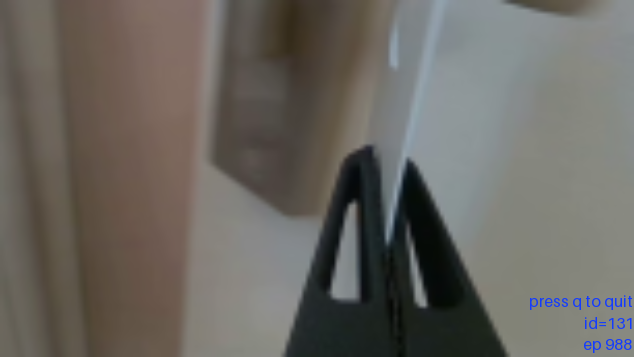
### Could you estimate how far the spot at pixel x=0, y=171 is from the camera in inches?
20.7 inches

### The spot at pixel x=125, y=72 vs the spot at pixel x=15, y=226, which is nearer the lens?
The spot at pixel x=125, y=72

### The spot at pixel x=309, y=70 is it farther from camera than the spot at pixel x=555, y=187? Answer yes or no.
Yes

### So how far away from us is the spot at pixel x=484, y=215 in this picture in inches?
7.3 inches

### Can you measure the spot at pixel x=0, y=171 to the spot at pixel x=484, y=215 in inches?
21.6 inches

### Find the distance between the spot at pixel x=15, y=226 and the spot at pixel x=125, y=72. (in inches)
11.2 inches

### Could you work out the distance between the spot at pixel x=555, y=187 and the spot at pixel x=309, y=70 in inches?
4.2 inches

